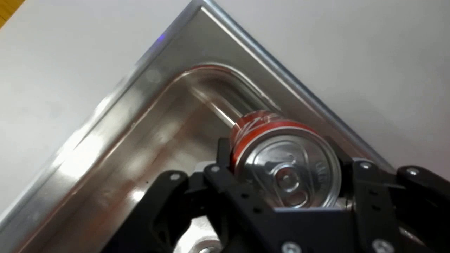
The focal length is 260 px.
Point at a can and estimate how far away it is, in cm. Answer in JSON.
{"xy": [285, 160], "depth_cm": 14.1}
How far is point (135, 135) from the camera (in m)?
0.24
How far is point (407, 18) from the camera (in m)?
0.23
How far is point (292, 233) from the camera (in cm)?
7.6
